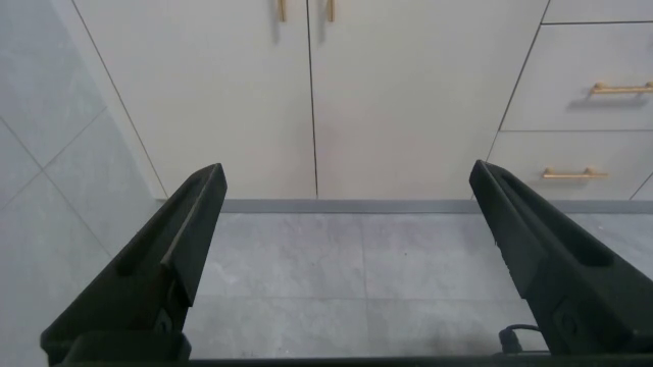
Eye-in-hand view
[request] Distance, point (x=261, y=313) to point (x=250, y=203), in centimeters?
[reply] 32.7 cm
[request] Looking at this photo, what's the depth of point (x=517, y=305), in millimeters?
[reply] 811 mm
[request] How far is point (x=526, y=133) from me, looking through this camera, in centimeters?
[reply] 75.7 cm
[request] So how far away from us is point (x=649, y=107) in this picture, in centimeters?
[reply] 70.4 cm
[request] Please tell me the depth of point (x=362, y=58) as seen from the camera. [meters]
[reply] 0.640 m
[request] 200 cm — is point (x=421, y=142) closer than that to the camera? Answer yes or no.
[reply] Yes
